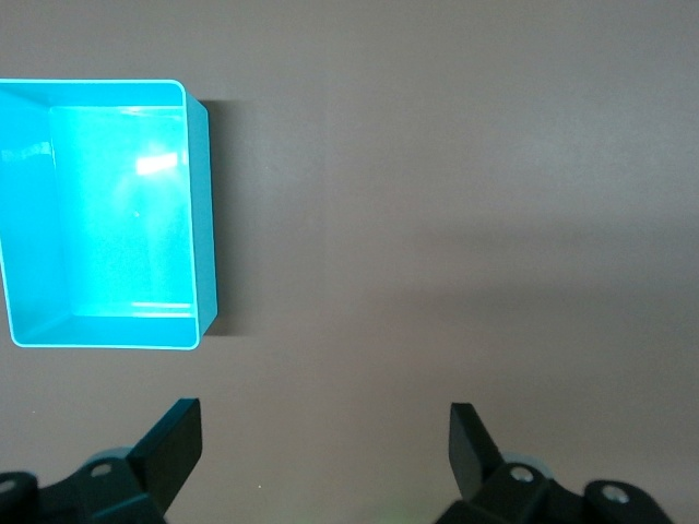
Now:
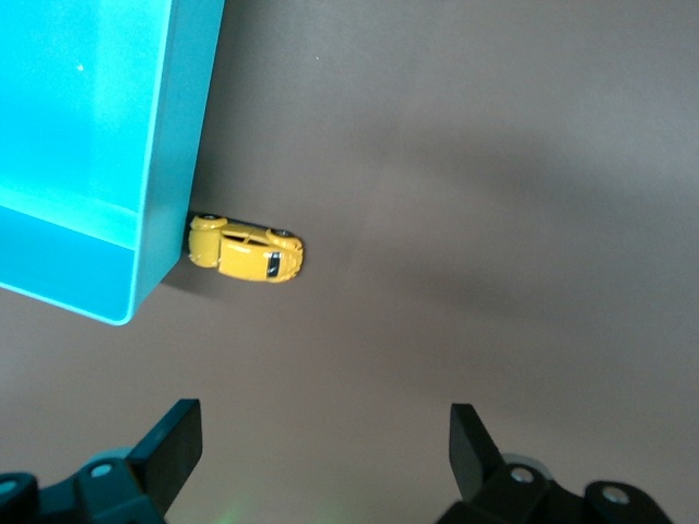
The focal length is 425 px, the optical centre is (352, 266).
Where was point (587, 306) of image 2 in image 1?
[478, 256]
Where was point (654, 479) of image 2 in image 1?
[590, 367]
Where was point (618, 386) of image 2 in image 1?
[527, 304]
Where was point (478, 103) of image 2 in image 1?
[361, 161]
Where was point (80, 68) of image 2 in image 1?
[135, 215]
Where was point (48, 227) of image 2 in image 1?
[129, 319]
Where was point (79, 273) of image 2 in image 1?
[158, 333]
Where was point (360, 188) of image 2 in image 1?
[313, 230]
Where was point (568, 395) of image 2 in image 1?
[499, 322]
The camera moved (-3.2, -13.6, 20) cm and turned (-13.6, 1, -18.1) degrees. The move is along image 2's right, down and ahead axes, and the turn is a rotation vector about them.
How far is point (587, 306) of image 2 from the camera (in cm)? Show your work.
In image 1: (478, 256)
Lens distortion: small
Corrected for the turn = (478, 256) rotated by (13.6, -1, 18.1) degrees = (486, 195)
Disparity in y = 195 - 306 = -111 px
Pixels from centre = 195 - 266 = -71 px
Depth = (focal length · move down - pixels from centre · move ahead) / disparity = (425 · (-13.6) - (-71) · 20) / (-111) = (-5780 - (-1420)) / (-111) = -4360 / (-111) = 39.3 cm
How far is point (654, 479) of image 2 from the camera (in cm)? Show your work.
In image 1: (590, 367)
Lens distortion: small
Corrected for the turn = (590, 367) rotated by (13.6, -1, 18.1) degrees = (545, 329)
Disparity in y = 329 - 479 = -150 px
Pixels from centre = 329 - 266 = 63 px
Depth = (focal length · move down - pixels from centre · move ahead) / disparity = (425 · (-13.6) - 63 · 20) / (-150) = (-5780 - 1260) / (-150) = -7040 / (-150) = 46.9 cm
